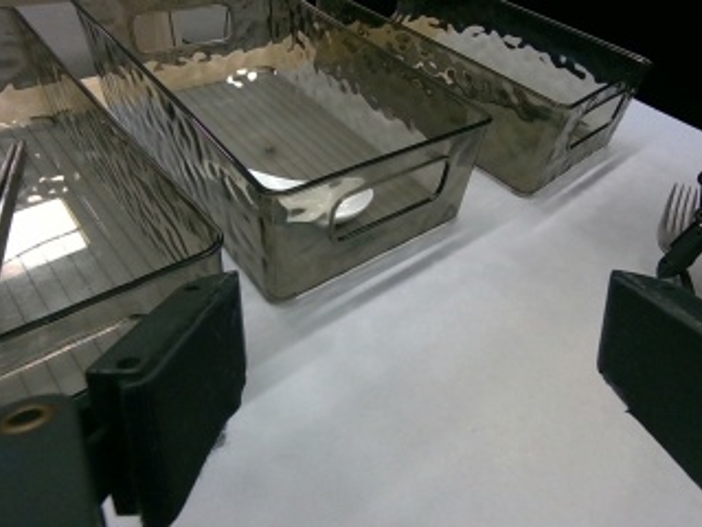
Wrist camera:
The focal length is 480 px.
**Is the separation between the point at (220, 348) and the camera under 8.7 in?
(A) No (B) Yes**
B

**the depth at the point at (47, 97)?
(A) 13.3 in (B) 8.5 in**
A

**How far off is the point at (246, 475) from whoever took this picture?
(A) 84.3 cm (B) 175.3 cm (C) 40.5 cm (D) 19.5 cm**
D

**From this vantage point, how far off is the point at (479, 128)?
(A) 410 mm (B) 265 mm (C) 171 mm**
B

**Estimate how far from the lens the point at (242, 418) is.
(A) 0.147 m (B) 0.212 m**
B

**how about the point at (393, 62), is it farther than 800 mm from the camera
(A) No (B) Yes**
A

